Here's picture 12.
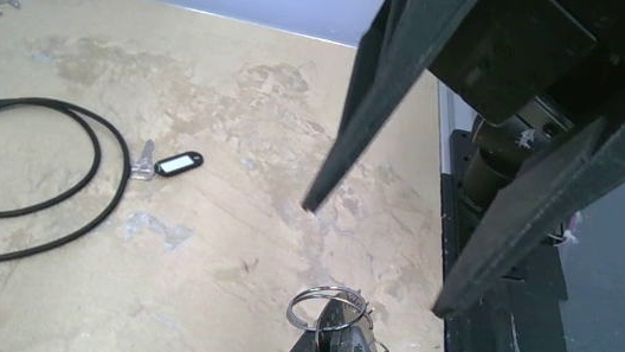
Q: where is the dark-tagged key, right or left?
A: Left
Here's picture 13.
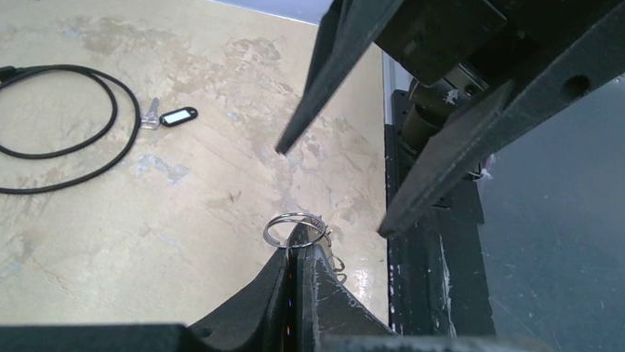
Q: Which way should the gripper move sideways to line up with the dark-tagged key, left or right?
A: Left
